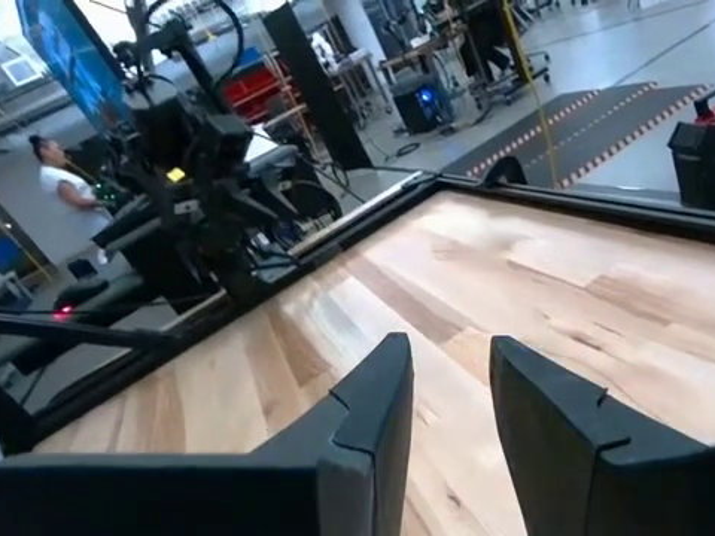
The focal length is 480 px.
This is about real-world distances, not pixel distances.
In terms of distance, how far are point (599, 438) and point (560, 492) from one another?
0.013 metres

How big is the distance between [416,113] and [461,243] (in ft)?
15.084

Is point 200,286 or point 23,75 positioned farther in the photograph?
point 23,75

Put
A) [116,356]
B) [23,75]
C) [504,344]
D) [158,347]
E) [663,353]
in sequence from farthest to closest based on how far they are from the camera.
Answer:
[23,75] > [116,356] > [158,347] > [663,353] > [504,344]

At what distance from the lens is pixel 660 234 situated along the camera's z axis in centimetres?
43.2

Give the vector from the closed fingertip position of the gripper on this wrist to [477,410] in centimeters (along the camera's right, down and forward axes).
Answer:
(7.0, 8.9, 25.4)

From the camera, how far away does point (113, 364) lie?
799mm

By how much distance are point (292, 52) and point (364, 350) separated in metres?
3.451

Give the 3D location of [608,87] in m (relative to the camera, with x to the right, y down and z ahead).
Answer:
(2.063, -1.491, 3.773)

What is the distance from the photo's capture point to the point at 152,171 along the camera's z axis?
592mm

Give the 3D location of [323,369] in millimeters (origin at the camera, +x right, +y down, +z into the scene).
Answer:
(-34, 109, 521)

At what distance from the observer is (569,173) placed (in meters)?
2.754

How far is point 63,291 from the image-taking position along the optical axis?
3.742ft

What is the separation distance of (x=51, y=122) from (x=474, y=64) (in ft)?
13.109

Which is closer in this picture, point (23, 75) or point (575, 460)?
point (575, 460)

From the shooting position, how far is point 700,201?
167.8 centimetres

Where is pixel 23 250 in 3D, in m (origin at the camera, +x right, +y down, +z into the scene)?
(-2.999, -0.154, 4.675)

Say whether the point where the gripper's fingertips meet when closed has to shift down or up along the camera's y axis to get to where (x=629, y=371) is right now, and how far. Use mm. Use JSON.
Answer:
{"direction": "down", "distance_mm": 53}

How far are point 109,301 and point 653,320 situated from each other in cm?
105.0

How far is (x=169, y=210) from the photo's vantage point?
54.7 centimetres

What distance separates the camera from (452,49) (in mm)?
4847

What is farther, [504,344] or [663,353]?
[663,353]

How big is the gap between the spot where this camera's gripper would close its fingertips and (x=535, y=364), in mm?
24

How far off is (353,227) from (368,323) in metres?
0.312

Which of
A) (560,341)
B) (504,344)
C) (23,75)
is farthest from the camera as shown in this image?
(23,75)

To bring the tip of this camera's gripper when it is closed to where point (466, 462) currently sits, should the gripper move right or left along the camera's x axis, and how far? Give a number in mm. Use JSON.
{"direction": "right", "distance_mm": 53}

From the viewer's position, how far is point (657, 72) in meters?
3.497
